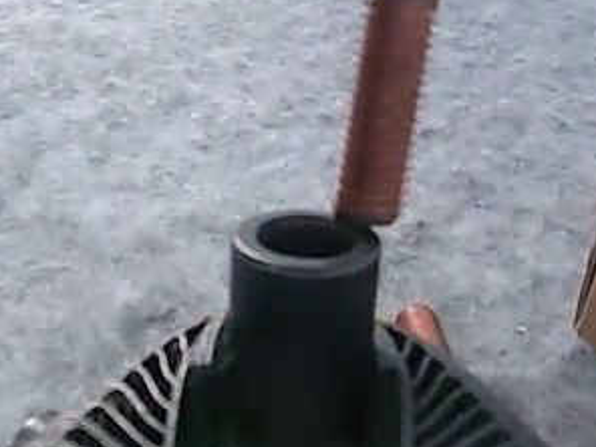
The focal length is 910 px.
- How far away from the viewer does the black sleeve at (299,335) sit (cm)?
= 11.1
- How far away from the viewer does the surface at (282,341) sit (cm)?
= 11.2
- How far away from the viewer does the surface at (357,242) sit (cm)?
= 11.6
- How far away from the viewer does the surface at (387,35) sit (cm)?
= 10.5
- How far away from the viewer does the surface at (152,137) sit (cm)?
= 26.5
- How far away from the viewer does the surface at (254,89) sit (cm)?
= 28.4
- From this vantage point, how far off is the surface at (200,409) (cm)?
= 11.6
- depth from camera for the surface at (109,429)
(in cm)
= 10.5
